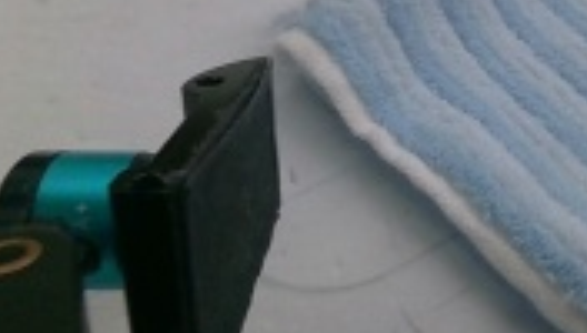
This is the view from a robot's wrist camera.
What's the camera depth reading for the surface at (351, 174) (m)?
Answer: 0.159 m
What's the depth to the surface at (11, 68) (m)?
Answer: 0.161 m
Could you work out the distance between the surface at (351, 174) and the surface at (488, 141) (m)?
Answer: 0.032 m
